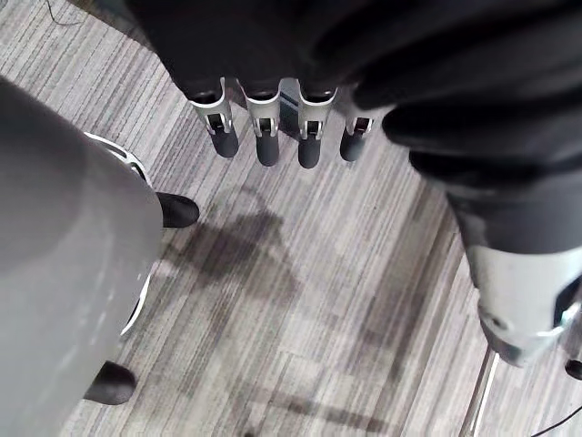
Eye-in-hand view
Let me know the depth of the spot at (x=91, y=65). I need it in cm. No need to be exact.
49 cm
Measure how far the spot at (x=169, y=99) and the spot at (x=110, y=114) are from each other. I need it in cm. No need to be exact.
11 cm
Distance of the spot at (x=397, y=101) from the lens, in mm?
69 mm
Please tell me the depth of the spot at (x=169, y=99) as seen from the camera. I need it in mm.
529 mm
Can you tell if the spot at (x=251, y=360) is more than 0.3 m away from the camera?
Yes
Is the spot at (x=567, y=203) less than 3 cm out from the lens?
No
